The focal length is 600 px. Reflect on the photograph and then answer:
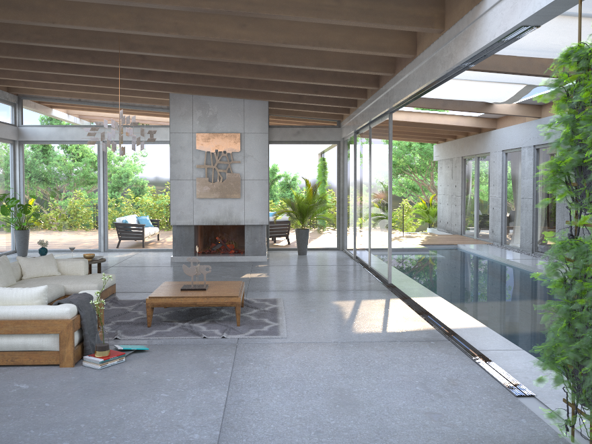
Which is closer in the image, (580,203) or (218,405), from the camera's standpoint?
(580,203)

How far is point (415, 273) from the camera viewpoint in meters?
11.2

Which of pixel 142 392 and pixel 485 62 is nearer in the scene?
pixel 142 392

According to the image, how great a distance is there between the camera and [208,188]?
12.3m

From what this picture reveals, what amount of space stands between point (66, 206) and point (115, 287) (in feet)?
21.0

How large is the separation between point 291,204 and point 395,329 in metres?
7.76

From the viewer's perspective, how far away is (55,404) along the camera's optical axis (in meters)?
4.32

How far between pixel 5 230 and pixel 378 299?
963 cm

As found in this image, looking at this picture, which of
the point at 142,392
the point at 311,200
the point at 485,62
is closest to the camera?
the point at 142,392

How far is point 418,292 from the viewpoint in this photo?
8883 mm

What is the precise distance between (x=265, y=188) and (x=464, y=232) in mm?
8662

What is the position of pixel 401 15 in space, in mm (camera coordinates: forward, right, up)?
(5934, 1060, 2062)

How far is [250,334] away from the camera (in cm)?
632

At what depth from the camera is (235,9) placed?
5.86 meters

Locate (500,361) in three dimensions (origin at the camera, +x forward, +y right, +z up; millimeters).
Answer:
(5382, 1829, -1250)

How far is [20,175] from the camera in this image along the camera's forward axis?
14.3m

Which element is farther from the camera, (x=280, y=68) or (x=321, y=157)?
(x=321, y=157)

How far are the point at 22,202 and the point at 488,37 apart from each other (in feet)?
41.0

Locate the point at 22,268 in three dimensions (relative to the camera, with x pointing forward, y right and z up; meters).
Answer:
(8.20, -3.76, -0.64)

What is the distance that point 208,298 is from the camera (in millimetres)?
6631

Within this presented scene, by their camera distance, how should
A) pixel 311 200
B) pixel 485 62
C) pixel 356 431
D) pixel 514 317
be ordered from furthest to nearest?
pixel 311 200
pixel 485 62
pixel 514 317
pixel 356 431

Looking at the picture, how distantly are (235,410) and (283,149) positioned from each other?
10.8 metres

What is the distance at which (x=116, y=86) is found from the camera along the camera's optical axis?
11586 mm
